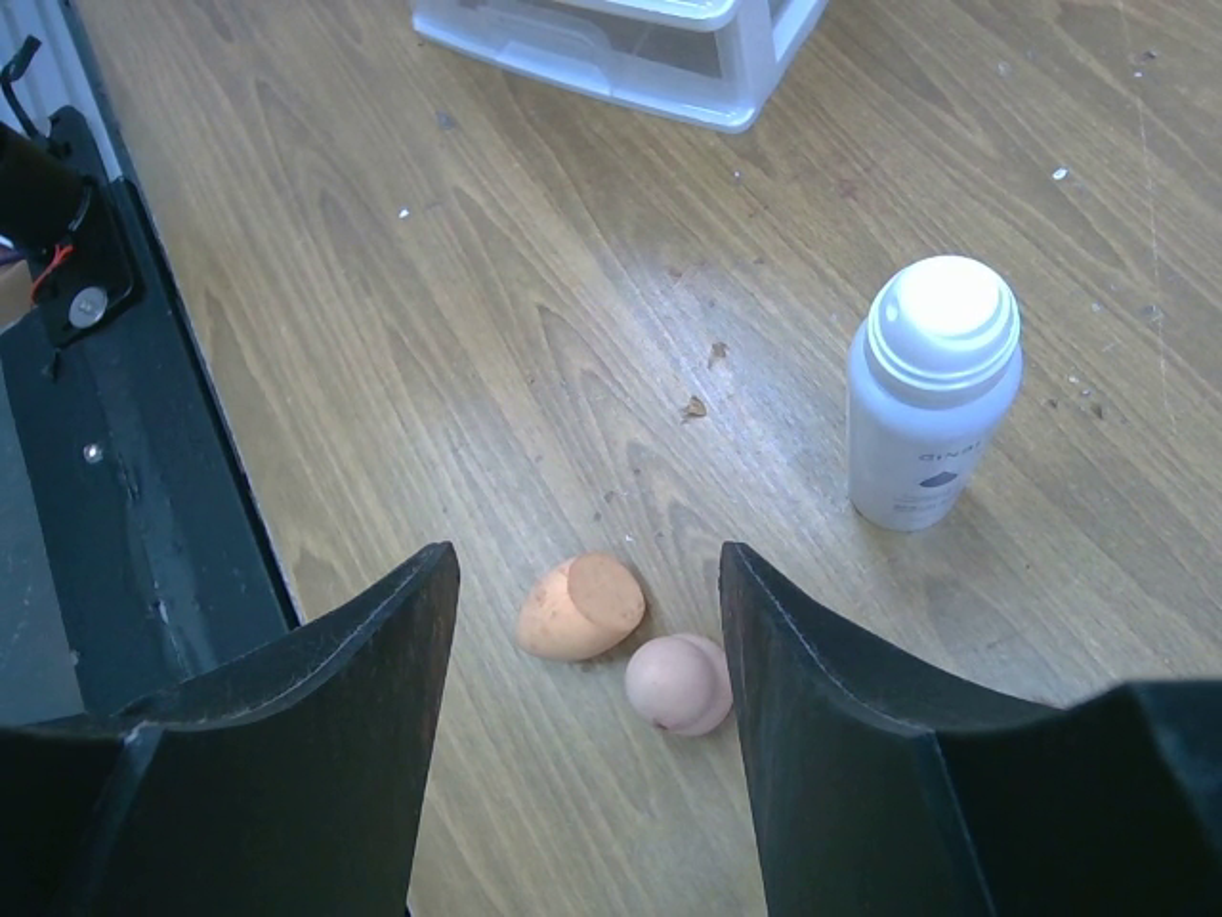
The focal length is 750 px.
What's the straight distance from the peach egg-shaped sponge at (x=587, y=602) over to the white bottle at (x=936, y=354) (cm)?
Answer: ~17.0 cm
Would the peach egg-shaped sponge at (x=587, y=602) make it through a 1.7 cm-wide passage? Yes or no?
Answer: no
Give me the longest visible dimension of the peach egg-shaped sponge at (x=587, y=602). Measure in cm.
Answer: ~5.5 cm
